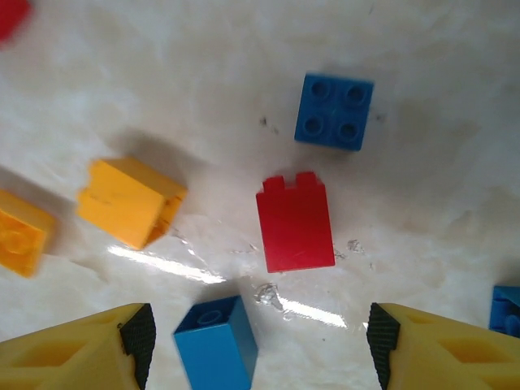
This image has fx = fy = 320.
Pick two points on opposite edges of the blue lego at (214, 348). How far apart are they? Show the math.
Actual span ≈ 4.2 cm
Edge pixels: (181, 359), (253, 337)
Span in the image = √((253 − 181)² + (359 − 337)²) = 75 px
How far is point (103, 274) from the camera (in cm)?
19.6
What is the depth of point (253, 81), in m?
0.169
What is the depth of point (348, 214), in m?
0.173
